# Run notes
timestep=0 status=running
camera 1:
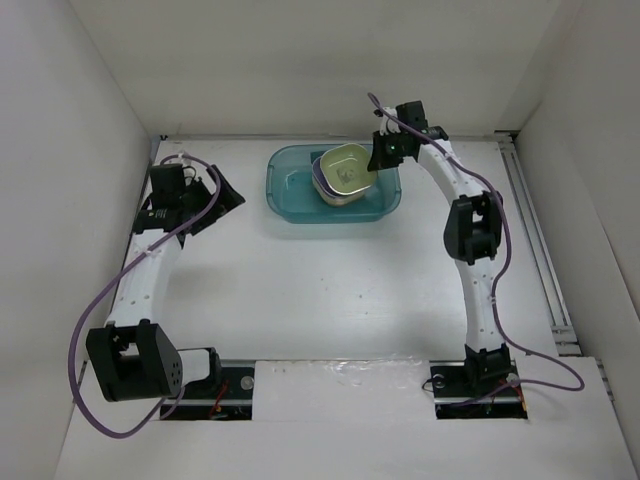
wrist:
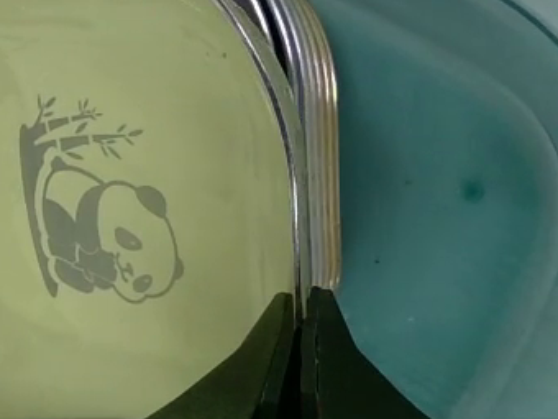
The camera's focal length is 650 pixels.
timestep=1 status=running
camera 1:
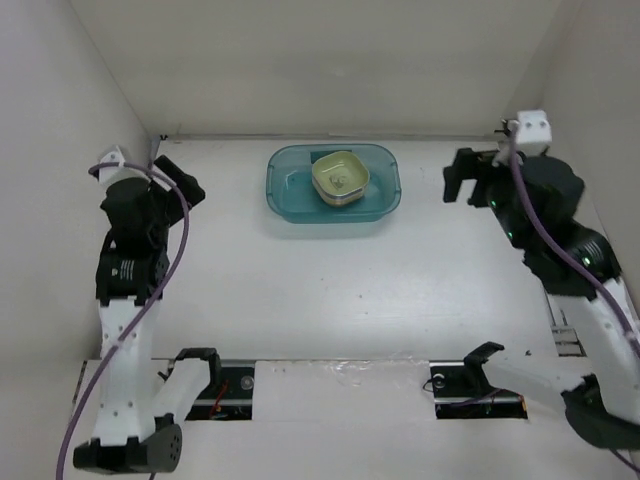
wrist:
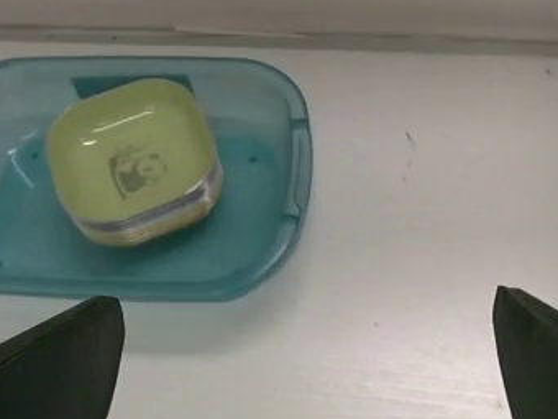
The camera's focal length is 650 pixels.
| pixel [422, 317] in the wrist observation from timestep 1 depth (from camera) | 56.4 cm |
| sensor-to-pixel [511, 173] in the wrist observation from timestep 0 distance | 20.3 cm |
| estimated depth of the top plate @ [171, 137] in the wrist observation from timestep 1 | 62.4 cm |
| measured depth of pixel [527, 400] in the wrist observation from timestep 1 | 12.1 cm |
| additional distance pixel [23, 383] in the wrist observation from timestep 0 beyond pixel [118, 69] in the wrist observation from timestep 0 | 2.6 cm |
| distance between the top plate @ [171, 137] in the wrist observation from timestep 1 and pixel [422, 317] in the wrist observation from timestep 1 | 28.6 cm |
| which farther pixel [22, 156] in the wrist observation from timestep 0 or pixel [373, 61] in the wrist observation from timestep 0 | Pixel [373, 61] in the wrist observation from timestep 0 |
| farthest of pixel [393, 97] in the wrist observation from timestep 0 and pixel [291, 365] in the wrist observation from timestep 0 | Pixel [393, 97] in the wrist observation from timestep 0 |
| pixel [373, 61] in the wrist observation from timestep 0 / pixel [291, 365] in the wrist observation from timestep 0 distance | 14.1 cm |
